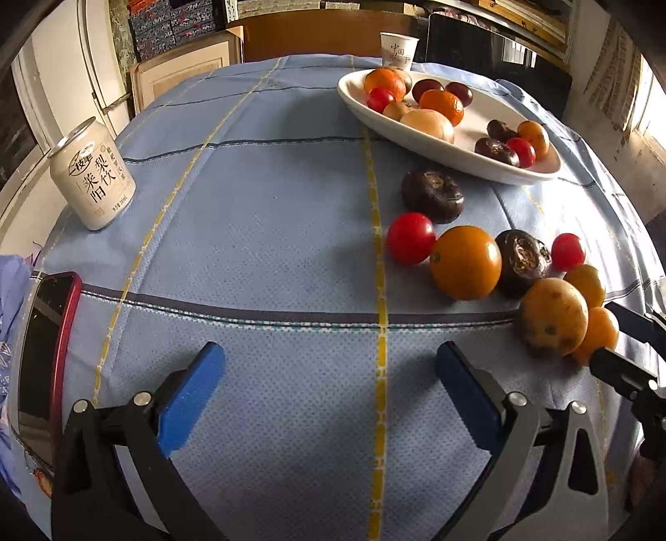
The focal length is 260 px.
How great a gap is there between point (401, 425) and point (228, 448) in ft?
0.252

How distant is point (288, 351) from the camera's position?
0.371 feet

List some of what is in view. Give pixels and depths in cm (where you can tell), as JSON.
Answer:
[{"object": "red-cased phone", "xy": [45, 354]}, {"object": "beige drink can", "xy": [93, 176]}, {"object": "loose fruits", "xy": [465, 261], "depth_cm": 10.3}, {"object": "white oval plate", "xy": [470, 121], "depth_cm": 24.1}]

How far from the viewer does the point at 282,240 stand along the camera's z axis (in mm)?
147

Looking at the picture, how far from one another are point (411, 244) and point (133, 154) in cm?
32.3

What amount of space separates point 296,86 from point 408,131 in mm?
249

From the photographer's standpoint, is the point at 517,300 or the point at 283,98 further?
the point at 283,98

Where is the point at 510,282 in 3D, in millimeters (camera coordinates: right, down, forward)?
(103, 5, 120)

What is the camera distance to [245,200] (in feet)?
0.544

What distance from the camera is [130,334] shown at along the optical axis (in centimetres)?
11.4

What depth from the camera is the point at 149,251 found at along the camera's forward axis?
0.476ft

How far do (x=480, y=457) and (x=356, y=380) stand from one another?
0.074 meters

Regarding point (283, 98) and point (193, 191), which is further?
point (283, 98)

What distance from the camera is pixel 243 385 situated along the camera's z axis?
4.09 inches

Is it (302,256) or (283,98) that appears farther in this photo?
(283,98)

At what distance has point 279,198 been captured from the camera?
0.166 m

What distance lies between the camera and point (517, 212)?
16.3 cm

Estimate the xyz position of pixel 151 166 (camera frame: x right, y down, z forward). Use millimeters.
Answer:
(-185, -113, 202)
